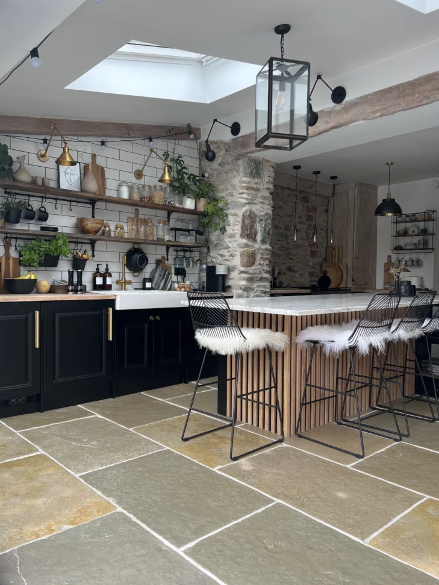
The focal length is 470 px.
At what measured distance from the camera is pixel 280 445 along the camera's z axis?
3.12 metres

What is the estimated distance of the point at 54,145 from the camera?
457 centimetres

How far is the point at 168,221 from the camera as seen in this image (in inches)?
216

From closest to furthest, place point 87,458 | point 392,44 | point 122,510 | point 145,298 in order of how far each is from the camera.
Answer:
point 122,510
point 87,458
point 392,44
point 145,298

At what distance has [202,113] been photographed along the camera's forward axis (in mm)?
4968

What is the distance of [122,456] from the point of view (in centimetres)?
290

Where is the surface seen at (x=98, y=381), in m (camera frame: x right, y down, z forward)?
(-1.06, 0.78, 4.14)

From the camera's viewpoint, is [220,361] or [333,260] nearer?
[220,361]

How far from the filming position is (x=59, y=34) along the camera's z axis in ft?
10.1

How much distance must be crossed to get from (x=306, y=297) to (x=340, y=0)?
238 cm

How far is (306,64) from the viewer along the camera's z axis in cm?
283

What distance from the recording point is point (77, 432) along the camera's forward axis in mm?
3325

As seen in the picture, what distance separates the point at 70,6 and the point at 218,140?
332cm

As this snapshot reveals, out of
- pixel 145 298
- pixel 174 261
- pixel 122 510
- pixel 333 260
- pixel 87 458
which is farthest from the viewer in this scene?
pixel 333 260

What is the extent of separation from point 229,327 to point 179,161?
3.01m

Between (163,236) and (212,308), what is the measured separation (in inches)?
102

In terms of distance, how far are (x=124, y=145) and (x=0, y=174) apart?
4.87 feet

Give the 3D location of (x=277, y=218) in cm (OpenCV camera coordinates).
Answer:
(90, -116, 737)

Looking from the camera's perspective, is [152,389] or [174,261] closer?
[152,389]

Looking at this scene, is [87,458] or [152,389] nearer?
[87,458]

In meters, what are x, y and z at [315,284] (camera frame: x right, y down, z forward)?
(1.63, -0.13, 8.02)

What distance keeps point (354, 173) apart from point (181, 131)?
3195mm

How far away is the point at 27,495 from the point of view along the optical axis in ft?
7.79
